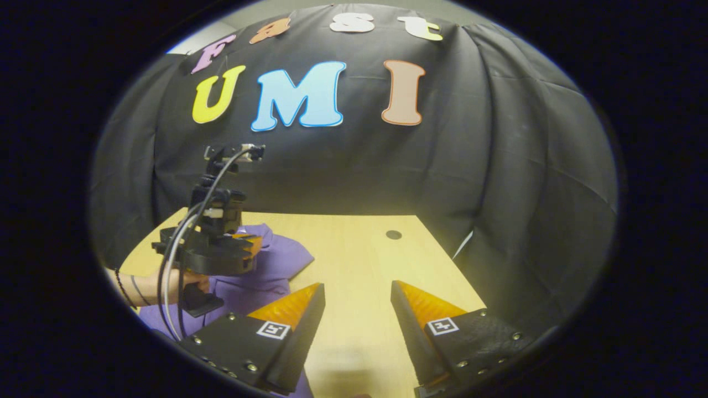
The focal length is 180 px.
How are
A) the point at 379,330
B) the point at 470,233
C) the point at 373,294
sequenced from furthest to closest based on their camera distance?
1. the point at 470,233
2. the point at 373,294
3. the point at 379,330

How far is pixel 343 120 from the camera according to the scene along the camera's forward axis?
1.674 feet

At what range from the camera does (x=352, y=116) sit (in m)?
0.507

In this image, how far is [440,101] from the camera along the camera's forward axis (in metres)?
0.477

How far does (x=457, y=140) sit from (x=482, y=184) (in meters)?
0.202

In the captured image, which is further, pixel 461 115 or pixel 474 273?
pixel 474 273

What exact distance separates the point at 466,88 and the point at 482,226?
1.949 ft

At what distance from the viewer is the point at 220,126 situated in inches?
19.53

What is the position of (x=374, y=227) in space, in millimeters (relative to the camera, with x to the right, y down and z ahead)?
(63, 88, 571)

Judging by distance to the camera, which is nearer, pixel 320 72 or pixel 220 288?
pixel 220 288

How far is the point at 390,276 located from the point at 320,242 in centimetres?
21.9

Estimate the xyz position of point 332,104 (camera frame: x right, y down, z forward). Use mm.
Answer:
(-71, -356, 477)

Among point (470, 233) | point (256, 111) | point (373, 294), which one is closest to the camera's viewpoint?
point (373, 294)

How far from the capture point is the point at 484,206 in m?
0.518

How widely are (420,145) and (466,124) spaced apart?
204 mm

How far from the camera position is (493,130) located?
44.1 cm

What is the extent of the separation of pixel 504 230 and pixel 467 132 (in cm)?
40.3

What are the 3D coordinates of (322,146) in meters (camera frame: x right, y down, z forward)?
(-0.108, -0.211, 0.547)

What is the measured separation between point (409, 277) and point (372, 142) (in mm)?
465

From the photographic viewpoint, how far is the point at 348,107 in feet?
1.612

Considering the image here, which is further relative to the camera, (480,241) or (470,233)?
(470,233)

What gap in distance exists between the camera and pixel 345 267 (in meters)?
0.394

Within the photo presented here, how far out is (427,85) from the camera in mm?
459
